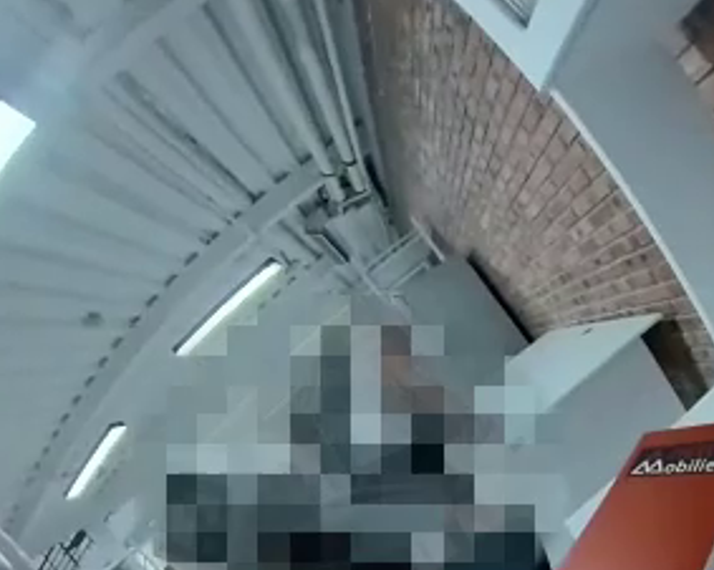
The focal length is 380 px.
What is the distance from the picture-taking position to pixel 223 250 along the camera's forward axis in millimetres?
3404

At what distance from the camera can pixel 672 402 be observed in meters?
0.852

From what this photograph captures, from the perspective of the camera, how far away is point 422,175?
8.241 ft

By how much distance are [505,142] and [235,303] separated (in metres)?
2.839

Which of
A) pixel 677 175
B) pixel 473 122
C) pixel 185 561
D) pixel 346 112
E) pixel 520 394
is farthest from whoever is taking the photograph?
pixel 346 112

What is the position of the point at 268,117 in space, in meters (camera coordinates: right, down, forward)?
(-0.612, -1.094, 2.715)

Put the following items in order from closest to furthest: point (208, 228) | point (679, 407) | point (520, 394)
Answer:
point (679, 407)
point (520, 394)
point (208, 228)

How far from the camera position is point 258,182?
326.6 centimetres

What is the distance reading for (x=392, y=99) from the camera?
216.1 centimetres

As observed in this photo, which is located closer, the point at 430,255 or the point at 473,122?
the point at 473,122

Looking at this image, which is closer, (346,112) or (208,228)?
(346,112)

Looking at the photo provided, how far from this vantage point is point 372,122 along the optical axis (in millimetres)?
2784

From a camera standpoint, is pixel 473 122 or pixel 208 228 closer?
pixel 473 122

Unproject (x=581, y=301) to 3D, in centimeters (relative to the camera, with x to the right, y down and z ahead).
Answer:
(92.5, 2.4, 144.8)

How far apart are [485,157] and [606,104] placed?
1.123 meters

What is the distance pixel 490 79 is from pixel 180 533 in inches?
53.27

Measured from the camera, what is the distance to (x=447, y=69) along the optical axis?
4.592 ft

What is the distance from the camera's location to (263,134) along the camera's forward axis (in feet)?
9.304

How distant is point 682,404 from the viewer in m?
0.842

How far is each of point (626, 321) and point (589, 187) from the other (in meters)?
0.489

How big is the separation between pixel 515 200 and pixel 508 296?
1.036 meters

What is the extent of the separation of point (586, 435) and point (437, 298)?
5.647 ft

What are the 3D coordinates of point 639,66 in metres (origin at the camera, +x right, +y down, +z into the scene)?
(0.381, -0.375, 0.481)
